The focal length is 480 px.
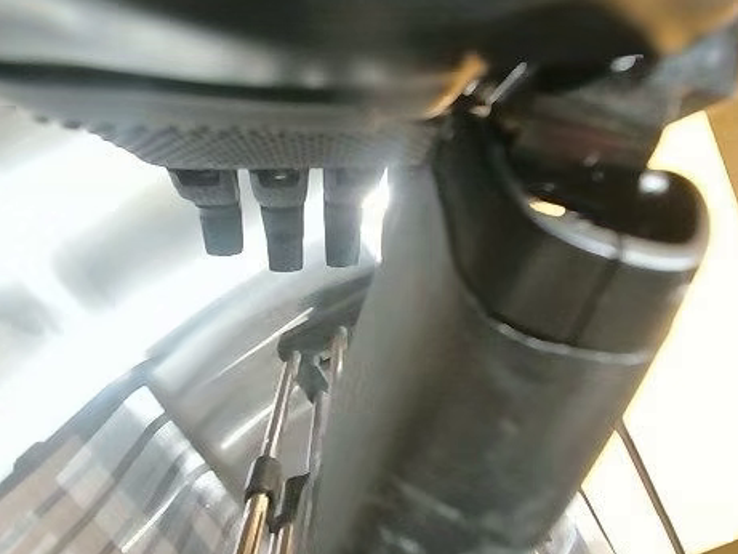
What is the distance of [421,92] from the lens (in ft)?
0.184

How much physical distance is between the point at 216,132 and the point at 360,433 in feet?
0.155

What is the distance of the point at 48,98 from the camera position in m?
0.062

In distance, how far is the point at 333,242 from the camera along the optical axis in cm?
15.9

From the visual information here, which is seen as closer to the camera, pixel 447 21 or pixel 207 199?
pixel 447 21

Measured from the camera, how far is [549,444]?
0.166 feet

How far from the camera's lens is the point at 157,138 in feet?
0.237

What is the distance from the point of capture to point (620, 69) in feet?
0.171

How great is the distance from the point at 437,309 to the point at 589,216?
1.9 centimetres

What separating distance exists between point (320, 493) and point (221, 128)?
0.058 m

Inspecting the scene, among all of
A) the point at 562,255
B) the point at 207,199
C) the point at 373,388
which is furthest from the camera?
the point at 207,199

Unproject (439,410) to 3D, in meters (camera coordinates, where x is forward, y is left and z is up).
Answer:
(0.053, -0.008, -0.015)

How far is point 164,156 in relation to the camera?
7.8cm

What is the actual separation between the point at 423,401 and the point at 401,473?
0.011 metres

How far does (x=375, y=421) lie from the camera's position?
62 mm

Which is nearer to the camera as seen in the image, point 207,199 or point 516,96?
point 516,96

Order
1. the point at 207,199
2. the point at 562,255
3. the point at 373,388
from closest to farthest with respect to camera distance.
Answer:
the point at 562,255
the point at 373,388
the point at 207,199

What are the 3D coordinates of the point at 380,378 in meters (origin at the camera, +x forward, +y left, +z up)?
(0.062, -0.001, -0.013)

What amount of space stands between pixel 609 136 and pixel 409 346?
0.031 metres

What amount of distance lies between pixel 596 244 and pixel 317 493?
2.51 inches

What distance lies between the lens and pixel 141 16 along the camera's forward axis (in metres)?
0.052

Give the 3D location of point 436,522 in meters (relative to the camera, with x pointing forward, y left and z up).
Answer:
(0.058, -0.008, -0.030)
